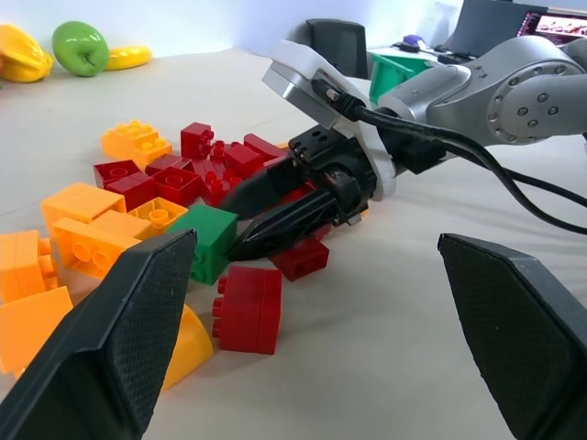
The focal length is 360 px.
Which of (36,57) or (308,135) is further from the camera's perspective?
(36,57)

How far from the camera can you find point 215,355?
0.597ft

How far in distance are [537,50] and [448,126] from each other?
6.4cm

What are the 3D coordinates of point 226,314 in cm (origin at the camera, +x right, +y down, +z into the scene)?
(-3.1, 4.4, 16.8)

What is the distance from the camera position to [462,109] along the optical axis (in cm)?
22.0

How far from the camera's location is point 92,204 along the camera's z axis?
20.9cm

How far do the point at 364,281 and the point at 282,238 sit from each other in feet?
0.232

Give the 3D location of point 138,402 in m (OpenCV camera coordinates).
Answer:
(-0.028, 0.034, 0.065)

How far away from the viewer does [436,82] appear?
22.8cm

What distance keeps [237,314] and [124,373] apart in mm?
109

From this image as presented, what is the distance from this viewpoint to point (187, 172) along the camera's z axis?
27.2 centimetres

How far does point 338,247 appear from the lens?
0.887ft

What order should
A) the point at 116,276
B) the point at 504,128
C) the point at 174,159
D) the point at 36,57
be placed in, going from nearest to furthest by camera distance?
the point at 116,276 → the point at 504,128 → the point at 174,159 → the point at 36,57

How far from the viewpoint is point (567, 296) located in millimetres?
66

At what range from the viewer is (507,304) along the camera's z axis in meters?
0.072

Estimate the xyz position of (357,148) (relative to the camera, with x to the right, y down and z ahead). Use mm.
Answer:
(39, -44, 220)

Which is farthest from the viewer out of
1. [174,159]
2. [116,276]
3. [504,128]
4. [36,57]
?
[36,57]

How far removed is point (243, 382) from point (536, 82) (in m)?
0.230

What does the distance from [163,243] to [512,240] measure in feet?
1.008

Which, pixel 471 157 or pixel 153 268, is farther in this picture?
pixel 471 157

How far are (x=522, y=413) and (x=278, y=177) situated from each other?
20.5cm

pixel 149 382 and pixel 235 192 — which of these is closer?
pixel 149 382

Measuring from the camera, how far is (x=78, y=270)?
0.201 metres
